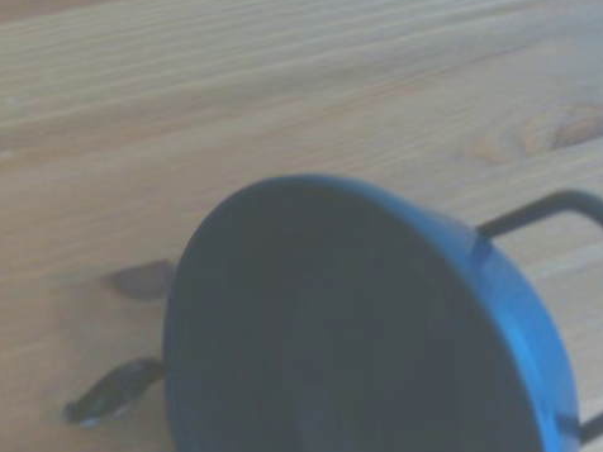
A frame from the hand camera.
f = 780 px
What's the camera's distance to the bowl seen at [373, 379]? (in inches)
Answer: 9.9 in
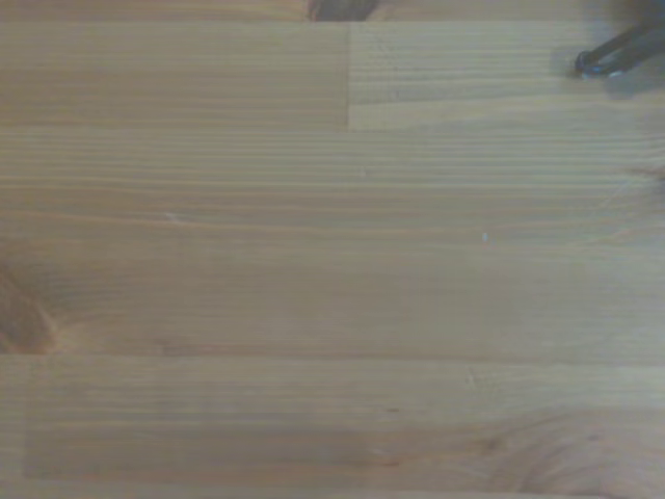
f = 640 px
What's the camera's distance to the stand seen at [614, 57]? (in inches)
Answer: 10.1 in
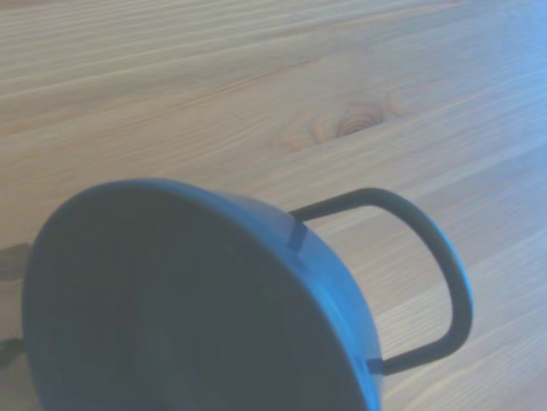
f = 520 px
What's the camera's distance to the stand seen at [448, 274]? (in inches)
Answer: 10.9 in
